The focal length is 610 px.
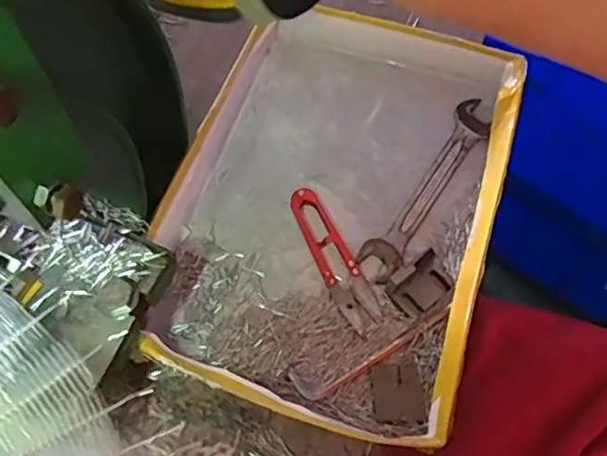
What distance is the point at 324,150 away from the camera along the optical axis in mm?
472

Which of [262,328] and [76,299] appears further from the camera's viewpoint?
[262,328]

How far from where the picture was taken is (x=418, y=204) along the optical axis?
450 millimetres

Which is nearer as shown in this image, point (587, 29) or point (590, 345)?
point (587, 29)

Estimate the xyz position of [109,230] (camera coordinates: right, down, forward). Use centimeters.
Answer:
(-11.8, 0.2, 36.9)

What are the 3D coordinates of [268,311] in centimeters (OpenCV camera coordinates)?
(-2.4, 5.7, 41.6)

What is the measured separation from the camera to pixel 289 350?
402 mm

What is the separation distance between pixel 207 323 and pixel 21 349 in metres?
0.133

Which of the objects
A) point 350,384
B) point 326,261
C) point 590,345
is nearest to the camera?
point 350,384

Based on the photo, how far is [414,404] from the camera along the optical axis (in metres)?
0.385

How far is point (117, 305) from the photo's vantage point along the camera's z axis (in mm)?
342

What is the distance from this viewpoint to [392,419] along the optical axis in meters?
0.381

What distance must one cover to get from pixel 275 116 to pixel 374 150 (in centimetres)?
8.4

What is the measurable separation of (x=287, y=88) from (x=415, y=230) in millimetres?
162

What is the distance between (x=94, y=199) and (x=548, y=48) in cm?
28.0

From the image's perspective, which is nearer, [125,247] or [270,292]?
[125,247]

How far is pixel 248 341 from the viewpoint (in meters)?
0.405

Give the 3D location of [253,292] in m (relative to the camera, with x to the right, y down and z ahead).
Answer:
(-0.034, 0.045, 0.423)

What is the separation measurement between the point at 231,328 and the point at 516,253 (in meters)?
0.788

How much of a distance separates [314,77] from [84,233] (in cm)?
23.6

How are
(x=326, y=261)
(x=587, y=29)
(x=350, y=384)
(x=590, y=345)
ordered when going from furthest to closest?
(x=590, y=345) > (x=326, y=261) > (x=350, y=384) > (x=587, y=29)

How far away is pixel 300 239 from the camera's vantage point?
43.8cm

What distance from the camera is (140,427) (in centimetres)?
38.0
